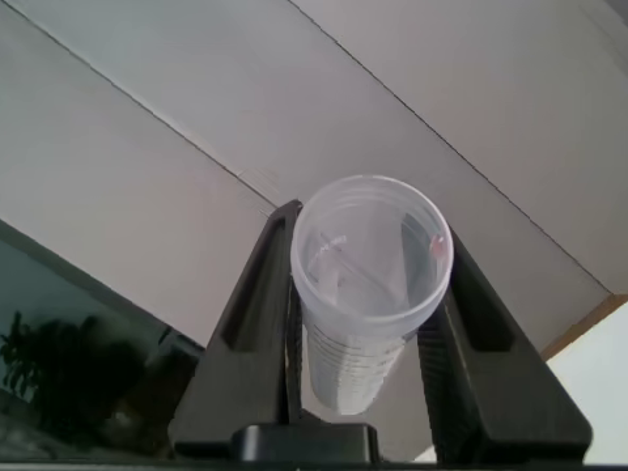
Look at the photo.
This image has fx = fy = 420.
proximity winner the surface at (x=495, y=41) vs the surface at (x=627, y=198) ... The surface at (x=495, y=41)
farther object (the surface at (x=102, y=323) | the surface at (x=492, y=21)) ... The surface at (x=102, y=323)
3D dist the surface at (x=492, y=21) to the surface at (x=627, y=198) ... 21 inches
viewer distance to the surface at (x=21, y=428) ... 124 inches
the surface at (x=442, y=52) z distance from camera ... 34 inches
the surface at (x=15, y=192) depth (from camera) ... 37 inches
